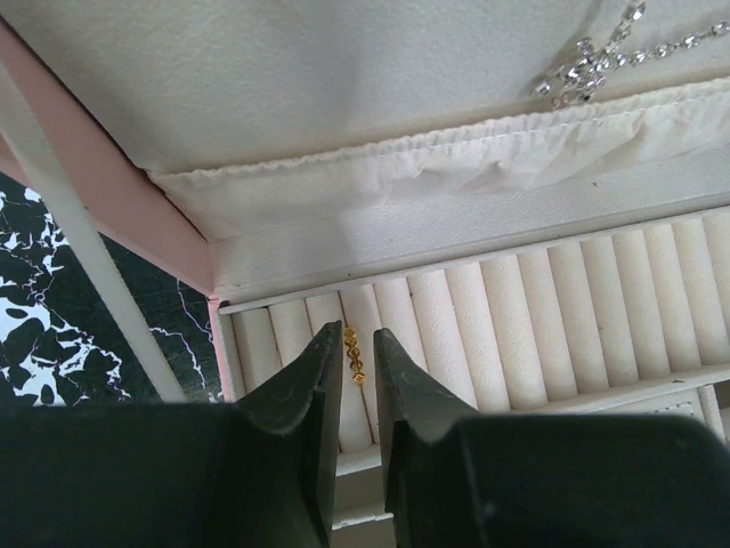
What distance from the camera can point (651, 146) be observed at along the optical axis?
0.132m

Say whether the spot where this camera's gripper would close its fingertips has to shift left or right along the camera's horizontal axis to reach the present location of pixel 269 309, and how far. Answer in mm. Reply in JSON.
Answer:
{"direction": "left", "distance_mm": 34}

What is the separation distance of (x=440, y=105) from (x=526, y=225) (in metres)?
0.071

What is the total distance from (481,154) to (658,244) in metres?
0.108

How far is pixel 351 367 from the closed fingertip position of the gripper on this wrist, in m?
0.020

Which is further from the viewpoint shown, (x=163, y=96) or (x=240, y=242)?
(x=240, y=242)

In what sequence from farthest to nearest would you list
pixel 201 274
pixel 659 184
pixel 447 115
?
1. pixel 659 184
2. pixel 201 274
3. pixel 447 115

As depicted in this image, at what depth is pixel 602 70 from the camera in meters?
0.095

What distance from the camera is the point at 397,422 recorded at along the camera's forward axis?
0.070 meters

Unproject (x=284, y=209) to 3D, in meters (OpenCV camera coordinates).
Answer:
(-0.023, -0.020, 0.127)

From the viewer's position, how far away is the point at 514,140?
115 mm

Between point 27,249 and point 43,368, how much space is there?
0.060m

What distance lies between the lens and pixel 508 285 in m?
0.171

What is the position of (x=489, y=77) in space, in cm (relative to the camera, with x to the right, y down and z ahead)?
(2.7, -4.4, 9.8)

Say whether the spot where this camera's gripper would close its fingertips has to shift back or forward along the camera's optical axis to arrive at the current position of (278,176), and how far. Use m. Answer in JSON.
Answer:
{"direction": "back", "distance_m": 0.040}

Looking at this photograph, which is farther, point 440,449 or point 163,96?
point 163,96

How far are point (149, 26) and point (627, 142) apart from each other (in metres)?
0.125

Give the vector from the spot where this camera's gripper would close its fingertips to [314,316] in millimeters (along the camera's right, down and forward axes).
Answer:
(-17, -5, 15)

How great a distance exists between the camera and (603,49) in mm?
91

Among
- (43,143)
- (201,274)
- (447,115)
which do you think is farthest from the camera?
(201,274)

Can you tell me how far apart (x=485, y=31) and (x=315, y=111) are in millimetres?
37

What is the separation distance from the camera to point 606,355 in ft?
0.570

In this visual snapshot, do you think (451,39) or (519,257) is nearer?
(451,39)

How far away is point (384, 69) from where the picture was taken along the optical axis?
0.087m

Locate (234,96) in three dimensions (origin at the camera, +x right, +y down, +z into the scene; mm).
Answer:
(-25, -35, 85)

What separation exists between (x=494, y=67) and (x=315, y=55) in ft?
0.132

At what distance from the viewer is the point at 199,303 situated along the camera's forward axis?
0.741ft
